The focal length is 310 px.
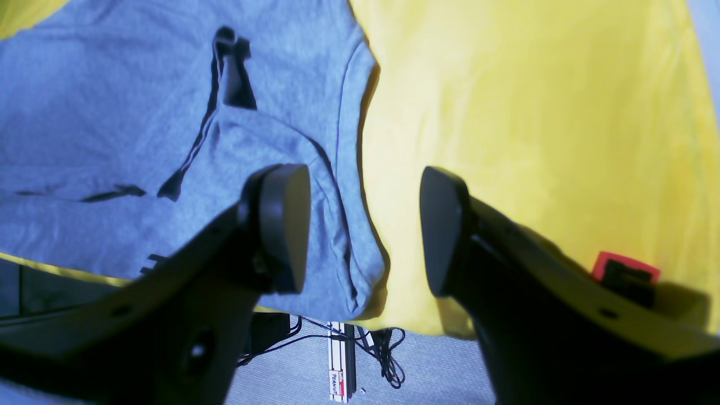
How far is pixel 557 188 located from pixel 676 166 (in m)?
0.057

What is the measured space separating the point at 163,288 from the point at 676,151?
0.237 m

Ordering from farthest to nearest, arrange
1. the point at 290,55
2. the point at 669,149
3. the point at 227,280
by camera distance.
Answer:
1. the point at 290,55
2. the point at 669,149
3. the point at 227,280

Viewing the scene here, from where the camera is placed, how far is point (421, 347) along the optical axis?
99.8 centimetres

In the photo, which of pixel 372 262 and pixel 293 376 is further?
pixel 293 376

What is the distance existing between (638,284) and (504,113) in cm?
11.8

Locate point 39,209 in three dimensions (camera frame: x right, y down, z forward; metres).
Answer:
(-0.369, 0.007, 0.349)

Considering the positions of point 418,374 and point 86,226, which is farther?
point 418,374

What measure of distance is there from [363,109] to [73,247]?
13.57 inches

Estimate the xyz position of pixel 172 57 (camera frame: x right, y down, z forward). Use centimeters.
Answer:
(-18.4, -14.3, 30.0)

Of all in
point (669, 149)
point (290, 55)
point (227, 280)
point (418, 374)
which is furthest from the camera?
point (418, 374)

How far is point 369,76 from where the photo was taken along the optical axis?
223 mm

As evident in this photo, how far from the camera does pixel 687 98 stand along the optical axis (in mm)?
164

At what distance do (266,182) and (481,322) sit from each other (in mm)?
69

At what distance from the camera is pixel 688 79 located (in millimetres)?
164

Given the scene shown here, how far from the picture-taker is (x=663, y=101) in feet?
0.551

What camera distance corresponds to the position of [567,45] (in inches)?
7.48

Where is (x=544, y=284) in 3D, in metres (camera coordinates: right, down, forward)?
(0.036, 0.016, 0.060)

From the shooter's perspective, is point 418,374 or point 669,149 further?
point 418,374

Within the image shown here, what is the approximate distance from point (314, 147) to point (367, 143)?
0.133 feet

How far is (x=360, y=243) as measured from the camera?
0.692 ft

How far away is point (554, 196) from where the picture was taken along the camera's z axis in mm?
183

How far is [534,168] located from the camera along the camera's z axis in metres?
0.188
